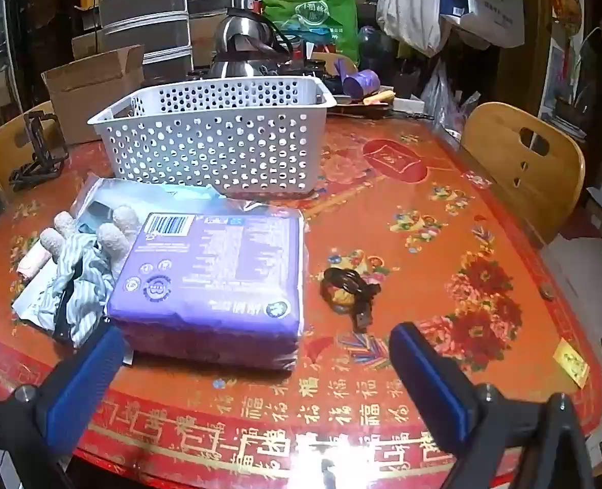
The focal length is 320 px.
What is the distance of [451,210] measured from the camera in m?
0.39

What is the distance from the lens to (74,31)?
0.81m

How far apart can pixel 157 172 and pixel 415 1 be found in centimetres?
87.2

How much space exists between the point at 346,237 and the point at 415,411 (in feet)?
0.64

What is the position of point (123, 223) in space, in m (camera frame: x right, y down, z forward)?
(-0.136, -0.015, 0.214)

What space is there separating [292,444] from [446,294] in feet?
0.64

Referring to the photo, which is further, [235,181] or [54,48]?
[54,48]

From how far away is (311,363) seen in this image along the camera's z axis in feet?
0.73

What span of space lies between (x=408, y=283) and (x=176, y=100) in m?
0.46

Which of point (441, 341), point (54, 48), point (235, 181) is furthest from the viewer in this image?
point (54, 48)

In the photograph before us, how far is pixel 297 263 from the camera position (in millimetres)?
197

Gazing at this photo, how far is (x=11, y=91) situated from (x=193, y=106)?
1413mm

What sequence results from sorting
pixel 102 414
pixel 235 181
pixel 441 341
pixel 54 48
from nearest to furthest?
pixel 102 414 < pixel 441 341 < pixel 235 181 < pixel 54 48

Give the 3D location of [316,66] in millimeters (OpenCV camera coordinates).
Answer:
(59, -500, 785)

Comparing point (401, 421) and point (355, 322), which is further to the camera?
point (355, 322)

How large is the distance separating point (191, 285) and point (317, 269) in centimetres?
14.7

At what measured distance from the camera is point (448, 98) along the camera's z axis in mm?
836

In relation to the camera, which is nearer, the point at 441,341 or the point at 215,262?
the point at 215,262

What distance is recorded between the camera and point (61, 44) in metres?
0.81

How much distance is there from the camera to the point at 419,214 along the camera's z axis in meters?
0.38

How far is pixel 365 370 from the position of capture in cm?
21.9

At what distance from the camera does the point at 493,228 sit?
365mm

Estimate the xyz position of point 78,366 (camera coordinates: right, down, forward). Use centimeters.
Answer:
(-6.2, 3.6, 6.8)
